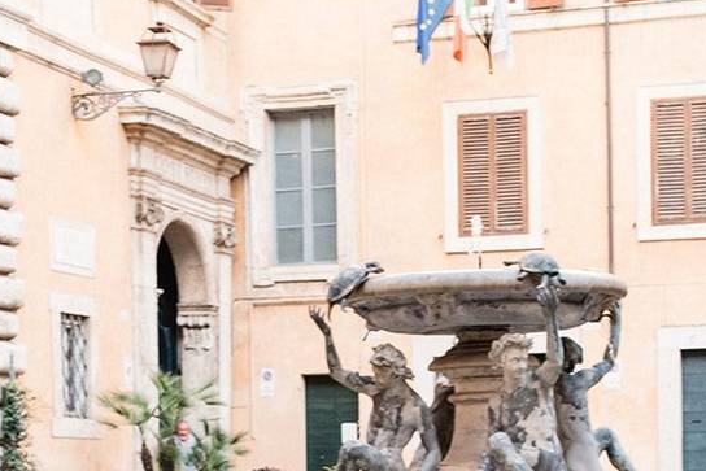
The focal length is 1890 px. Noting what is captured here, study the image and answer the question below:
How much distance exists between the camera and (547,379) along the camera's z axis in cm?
868

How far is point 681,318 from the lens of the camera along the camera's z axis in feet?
67.6

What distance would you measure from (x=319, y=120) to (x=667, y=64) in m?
4.13

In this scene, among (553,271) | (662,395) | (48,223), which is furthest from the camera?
(662,395)

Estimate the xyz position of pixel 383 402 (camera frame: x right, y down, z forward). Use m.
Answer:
(0.14, 0.80, 8.97)

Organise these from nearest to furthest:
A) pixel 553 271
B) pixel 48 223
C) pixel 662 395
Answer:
pixel 553 271, pixel 48 223, pixel 662 395

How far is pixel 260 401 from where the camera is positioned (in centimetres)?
2192

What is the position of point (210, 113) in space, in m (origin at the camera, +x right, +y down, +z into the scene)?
(-1.60, -1.38, 21.34)

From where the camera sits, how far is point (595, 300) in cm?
917

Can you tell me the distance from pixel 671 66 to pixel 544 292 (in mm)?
12785

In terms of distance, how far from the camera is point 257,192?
22.0 m

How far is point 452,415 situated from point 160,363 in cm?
1202

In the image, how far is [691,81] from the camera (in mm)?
20760

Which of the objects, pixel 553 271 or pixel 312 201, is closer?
pixel 553 271

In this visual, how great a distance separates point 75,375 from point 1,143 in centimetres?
255

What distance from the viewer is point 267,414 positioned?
21.9 meters

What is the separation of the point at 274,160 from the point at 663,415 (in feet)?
17.8

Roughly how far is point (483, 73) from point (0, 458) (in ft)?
26.3

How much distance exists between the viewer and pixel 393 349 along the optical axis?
9021 mm

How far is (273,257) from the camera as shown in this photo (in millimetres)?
22034

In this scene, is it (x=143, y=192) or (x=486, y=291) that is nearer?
(x=486, y=291)

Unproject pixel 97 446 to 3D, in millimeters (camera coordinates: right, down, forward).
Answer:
(-2410, 1999, 17860)

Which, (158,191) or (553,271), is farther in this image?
(158,191)
